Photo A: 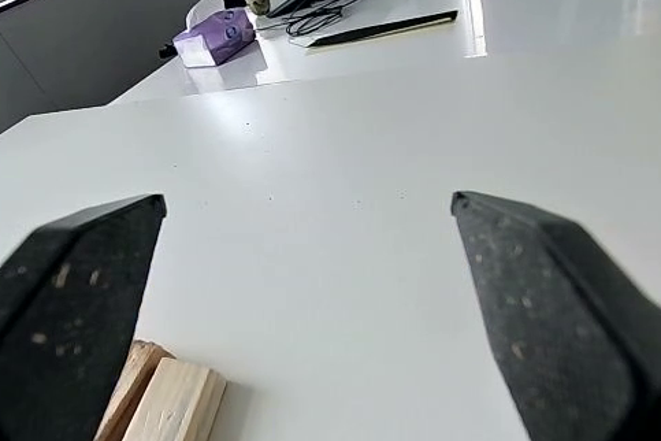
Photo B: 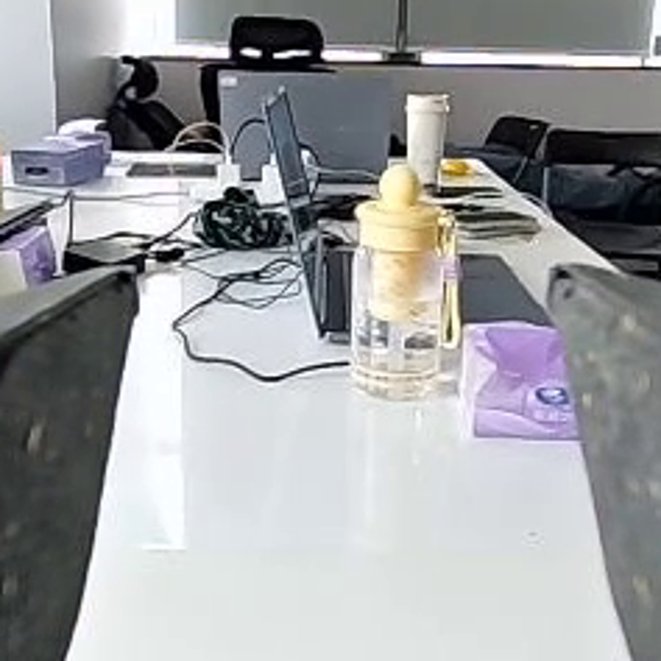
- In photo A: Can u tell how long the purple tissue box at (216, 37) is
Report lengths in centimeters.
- Tip to tip, the purple tissue box at (216, 37) measures about 14 centimetres.
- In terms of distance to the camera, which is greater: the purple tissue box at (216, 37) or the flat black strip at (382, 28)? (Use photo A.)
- Of the purple tissue box at (216, 37) and the flat black strip at (382, 28), the more distant from the viewpoint is the purple tissue box.
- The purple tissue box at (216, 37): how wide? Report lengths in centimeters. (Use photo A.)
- Side to side, the width of the purple tissue box at (216, 37) is about 8 centimetres.
